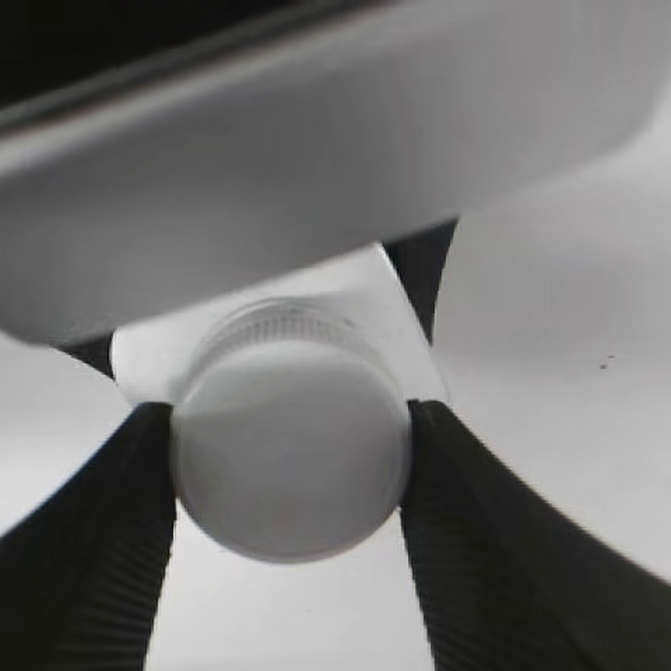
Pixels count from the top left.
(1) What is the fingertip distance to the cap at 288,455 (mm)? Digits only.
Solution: 12
